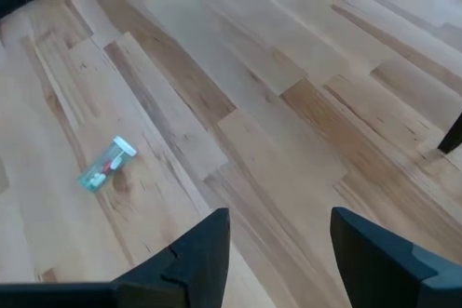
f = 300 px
What distance along the pointing axis separates the jaws from the white cap at 127,148?
~21.9 centimeters.

What direction, left or right, puts the gripper in line with the white cap at 127,148?
Left.

